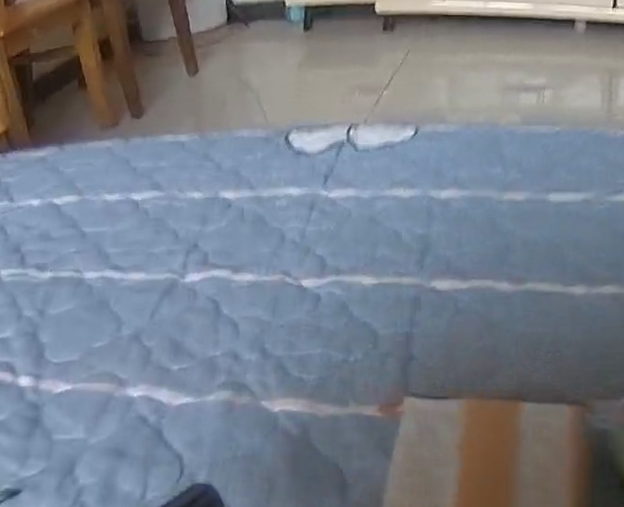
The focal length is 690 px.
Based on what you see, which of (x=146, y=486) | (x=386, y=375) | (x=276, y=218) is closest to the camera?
(x=146, y=486)

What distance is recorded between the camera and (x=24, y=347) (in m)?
0.25

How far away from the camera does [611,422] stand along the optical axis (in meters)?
0.18

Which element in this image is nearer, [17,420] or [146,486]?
[146,486]

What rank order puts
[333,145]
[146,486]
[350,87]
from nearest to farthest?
1. [146,486]
2. [333,145]
3. [350,87]

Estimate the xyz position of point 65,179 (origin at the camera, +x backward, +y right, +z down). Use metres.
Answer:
(-0.378, -0.142, -0.044)

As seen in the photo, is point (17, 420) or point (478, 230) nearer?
point (17, 420)

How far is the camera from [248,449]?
19.2 centimetres

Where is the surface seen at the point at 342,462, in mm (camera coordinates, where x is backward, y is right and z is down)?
(-183, 7, 57)

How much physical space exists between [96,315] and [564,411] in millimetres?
175

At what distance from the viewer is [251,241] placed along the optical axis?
0.946 ft

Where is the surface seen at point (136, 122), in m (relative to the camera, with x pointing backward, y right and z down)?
(-1.920, -0.508, -0.378)

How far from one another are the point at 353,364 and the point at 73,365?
101 millimetres

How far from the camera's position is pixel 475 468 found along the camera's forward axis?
17.2cm

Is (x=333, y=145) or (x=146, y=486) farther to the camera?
(x=333, y=145)

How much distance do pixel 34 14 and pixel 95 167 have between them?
141.8 cm

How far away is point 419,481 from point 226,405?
0.07 meters

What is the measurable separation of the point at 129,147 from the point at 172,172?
57mm

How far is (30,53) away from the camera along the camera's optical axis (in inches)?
72.13

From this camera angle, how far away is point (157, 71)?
2302 millimetres

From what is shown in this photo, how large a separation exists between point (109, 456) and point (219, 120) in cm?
173.9

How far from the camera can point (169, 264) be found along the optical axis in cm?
28.2

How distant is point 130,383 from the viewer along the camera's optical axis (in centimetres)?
22.4
